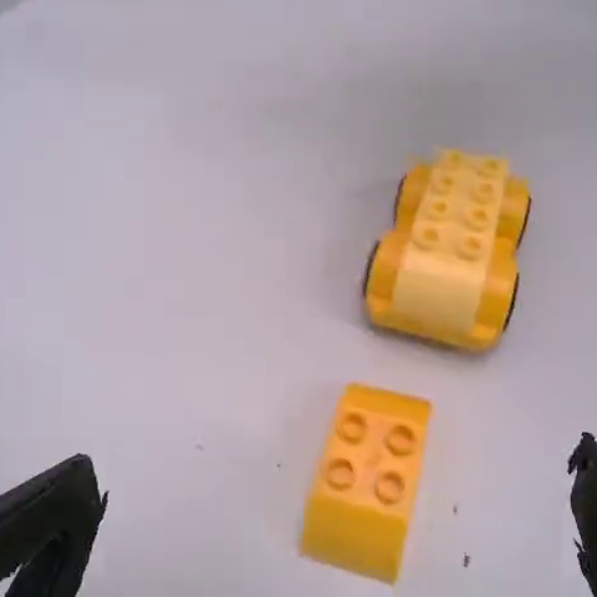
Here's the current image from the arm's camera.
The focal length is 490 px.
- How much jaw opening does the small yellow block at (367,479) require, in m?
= 0.031
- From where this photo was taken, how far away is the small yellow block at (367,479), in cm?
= 15.2
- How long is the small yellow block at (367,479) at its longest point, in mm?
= 58
